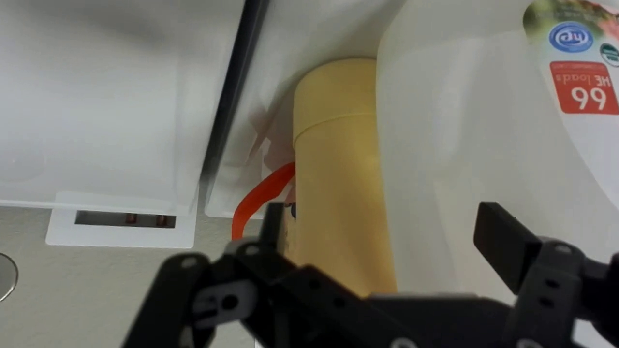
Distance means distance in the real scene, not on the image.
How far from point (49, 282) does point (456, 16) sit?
791mm

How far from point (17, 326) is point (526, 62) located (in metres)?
0.851

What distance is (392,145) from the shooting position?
0.196 m

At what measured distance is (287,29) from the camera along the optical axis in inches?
8.92

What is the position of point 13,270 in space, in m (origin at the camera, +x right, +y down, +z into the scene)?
(-0.541, 0.174, 0.644)

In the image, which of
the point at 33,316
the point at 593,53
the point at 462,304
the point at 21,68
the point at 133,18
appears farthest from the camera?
the point at 33,316

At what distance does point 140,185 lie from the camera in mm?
503

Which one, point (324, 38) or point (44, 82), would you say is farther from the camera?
point (44, 82)

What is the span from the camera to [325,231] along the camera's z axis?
0.221m

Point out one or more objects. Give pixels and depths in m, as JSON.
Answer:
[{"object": "yellow bottle", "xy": [338, 168], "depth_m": 0.230}]

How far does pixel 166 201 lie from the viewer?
57.6 centimetres

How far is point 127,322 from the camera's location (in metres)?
0.695

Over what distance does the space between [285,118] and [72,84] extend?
172 millimetres

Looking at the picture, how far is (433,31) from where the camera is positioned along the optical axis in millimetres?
191

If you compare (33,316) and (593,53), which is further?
(33,316)

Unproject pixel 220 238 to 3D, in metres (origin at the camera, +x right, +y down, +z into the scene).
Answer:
(-0.197, 0.135, 0.765)

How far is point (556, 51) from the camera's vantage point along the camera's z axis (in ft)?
0.537

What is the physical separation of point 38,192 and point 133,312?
0.302 metres
